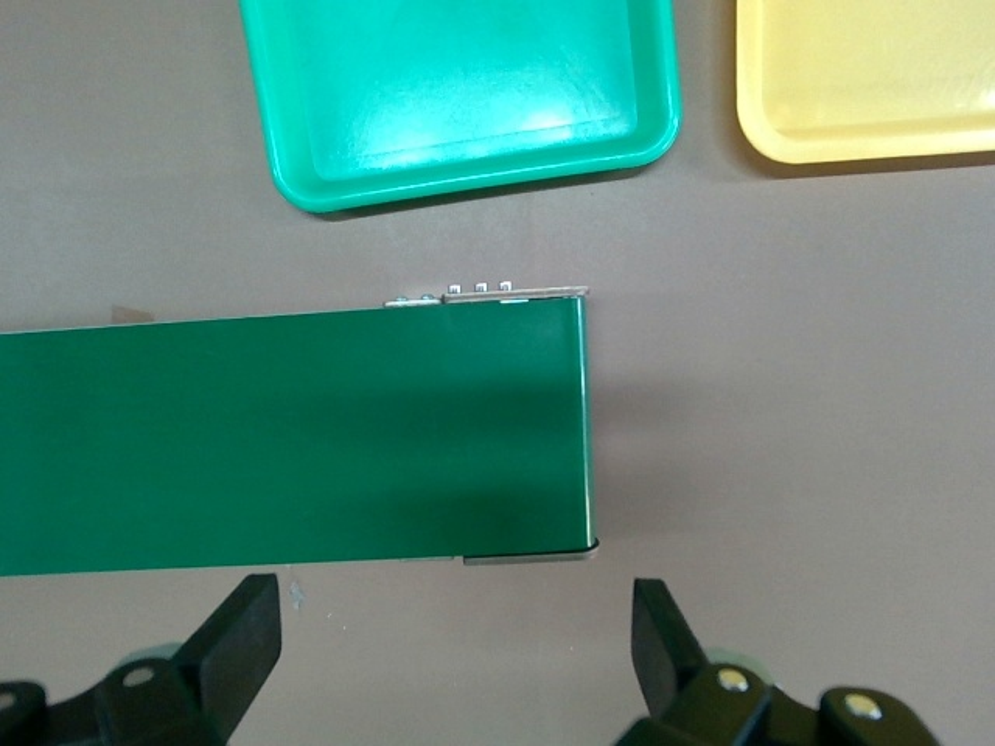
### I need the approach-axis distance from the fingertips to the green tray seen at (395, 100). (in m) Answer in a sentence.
The green tray seen at (395, 100) lies ahead of the gripper tips, along the gripper axis, by 0.246 m.

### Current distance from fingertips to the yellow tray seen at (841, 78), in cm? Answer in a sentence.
The yellow tray seen at (841, 78) is located 39.1 cm from the end effector's fingertips.

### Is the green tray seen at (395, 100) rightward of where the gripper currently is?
nope

